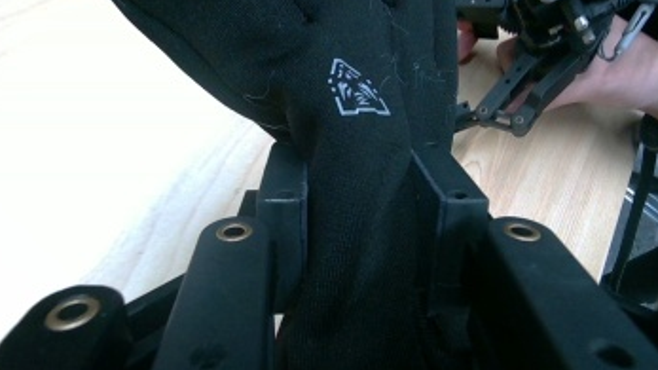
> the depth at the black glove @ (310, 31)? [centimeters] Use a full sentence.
From where the picture was taken, the black glove @ (310, 31) is about 9.8 centimeters away.
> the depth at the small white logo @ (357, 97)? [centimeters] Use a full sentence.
From where the picture was taken, the small white logo @ (357, 97) is about 9.5 centimeters away.
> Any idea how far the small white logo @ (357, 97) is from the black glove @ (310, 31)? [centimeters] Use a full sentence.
The vector from the small white logo @ (357, 97) to the black glove @ (310, 31) has a length of 2.0 centimeters.
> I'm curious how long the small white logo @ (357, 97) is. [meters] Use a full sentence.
In the real world, the longest dimension of the small white logo @ (357, 97) is about 0.015 meters.
